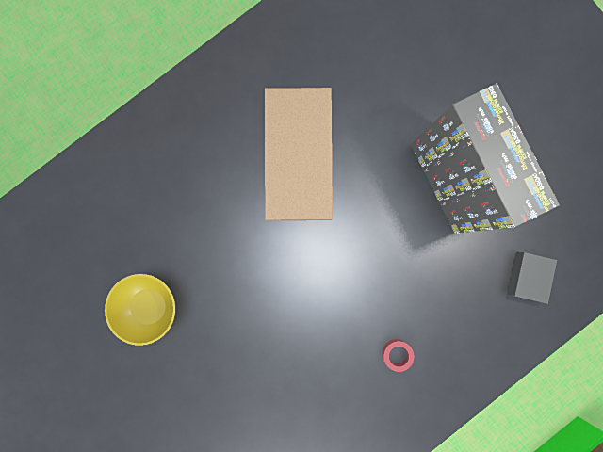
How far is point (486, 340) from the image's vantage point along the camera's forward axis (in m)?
0.733

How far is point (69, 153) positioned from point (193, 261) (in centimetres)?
27.5

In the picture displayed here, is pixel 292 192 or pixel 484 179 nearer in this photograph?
pixel 484 179

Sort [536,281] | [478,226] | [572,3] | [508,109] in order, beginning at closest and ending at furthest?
1. [508,109]
2. [478,226]
3. [536,281]
4. [572,3]

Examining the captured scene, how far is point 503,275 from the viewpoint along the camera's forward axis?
0.738 metres

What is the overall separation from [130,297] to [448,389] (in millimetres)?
536

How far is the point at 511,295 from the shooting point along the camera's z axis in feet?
2.371

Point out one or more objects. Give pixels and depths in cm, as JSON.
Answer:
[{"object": "box", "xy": [298, 153], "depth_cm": 71.8}, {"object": "block", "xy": [532, 277], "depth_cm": 71.1}]

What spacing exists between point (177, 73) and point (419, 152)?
422 millimetres

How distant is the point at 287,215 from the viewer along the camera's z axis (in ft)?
2.339

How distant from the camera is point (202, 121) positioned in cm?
75.2

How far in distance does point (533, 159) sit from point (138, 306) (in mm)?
613

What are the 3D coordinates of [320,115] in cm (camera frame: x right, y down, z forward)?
(3.1, -17.7, 72.1)

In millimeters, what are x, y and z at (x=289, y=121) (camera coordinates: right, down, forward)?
(-19, -167, 721)

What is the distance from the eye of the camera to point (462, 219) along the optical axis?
0.682 m

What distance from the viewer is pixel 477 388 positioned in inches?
28.70

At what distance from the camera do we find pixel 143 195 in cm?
74.6

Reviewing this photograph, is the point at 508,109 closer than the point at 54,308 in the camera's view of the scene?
Yes
